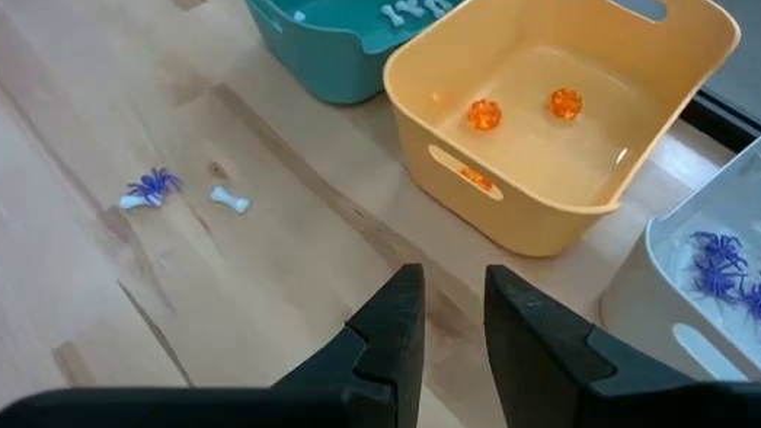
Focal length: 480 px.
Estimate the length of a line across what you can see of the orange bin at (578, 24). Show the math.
Actual span ≈ 16.0 cm
Edges: (452, 11), (647, 154)
Span in pixels = √((647 − 452)² + (154 − 11)²) = 242 px
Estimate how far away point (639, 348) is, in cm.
23.8
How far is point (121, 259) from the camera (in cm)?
27.6
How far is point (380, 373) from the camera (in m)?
0.061
